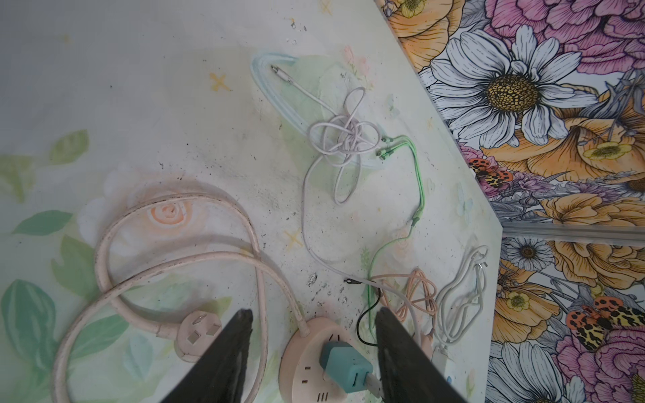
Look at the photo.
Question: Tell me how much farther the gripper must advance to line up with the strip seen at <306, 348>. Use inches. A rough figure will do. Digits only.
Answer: 4

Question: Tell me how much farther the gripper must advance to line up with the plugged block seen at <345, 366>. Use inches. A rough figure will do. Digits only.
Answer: 3

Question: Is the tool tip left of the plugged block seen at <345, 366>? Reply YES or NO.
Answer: YES

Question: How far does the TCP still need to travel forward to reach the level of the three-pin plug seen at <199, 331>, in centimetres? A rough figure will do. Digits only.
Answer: 6

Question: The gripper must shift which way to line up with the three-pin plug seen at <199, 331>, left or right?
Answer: left

